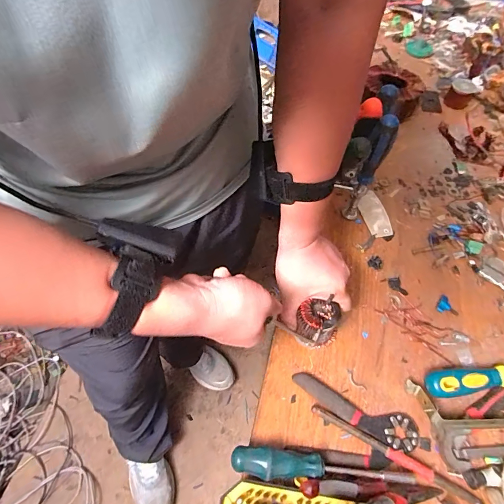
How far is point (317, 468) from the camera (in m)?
0.359
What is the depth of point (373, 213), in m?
0.590
